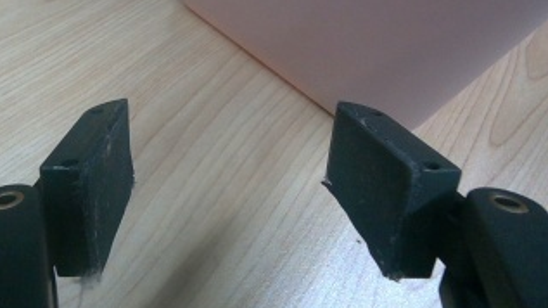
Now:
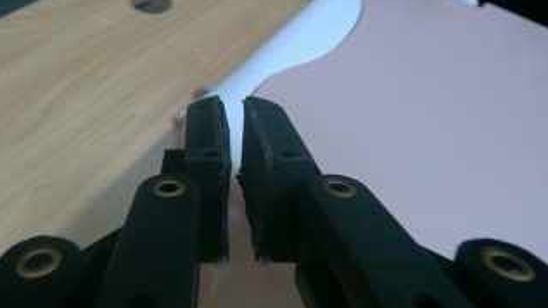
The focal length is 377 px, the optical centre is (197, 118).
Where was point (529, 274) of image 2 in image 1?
on the gripper
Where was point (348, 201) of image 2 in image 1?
on the gripper
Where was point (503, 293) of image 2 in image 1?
on the gripper
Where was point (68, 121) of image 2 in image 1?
out of view
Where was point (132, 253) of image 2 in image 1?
on the gripper
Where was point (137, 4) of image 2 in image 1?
out of view
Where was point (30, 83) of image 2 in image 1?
out of view
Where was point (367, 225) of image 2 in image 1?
on the gripper
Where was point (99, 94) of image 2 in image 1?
out of view
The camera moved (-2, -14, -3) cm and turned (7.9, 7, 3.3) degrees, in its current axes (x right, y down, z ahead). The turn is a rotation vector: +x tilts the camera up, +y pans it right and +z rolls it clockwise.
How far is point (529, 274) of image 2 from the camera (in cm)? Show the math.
Match in image 1: it moves with the camera, so can't triangulate
Depth by eye ≈ 5.5 cm
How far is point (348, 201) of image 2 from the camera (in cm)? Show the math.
Match in image 1: it moves with the camera, so can't triangulate
Depth by eye ≈ 6.9 cm
